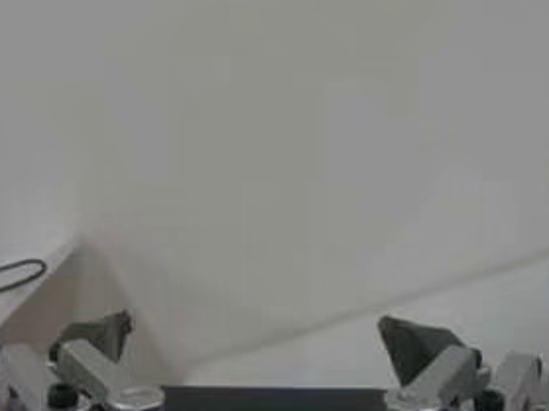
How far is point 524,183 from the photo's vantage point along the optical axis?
72.7cm

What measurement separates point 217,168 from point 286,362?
0.23 m

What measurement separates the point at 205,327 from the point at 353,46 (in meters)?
0.37

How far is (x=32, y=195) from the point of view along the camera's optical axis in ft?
2.47

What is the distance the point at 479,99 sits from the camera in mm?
706

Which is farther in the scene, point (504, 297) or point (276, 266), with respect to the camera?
point (276, 266)

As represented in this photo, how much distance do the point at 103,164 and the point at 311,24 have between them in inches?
11.20

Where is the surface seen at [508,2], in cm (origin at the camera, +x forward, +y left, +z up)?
(67.9, -24.3, 21.2)

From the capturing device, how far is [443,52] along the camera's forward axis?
0.69m

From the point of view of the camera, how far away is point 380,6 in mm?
684

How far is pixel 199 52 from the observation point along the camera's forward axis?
703mm

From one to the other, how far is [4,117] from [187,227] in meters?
0.25

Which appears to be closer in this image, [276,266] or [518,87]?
[518,87]

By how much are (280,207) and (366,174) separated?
0.342 feet

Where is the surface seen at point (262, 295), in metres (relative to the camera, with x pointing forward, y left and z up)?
(0.771, 0.015, -0.105)

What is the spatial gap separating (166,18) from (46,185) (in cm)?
24.2

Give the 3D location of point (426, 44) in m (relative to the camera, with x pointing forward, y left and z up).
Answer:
(0.692, -0.160, 0.172)

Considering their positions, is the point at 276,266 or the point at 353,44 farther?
the point at 276,266

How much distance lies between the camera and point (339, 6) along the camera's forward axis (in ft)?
2.25

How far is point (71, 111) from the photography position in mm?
724

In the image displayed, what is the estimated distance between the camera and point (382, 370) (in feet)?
2.11
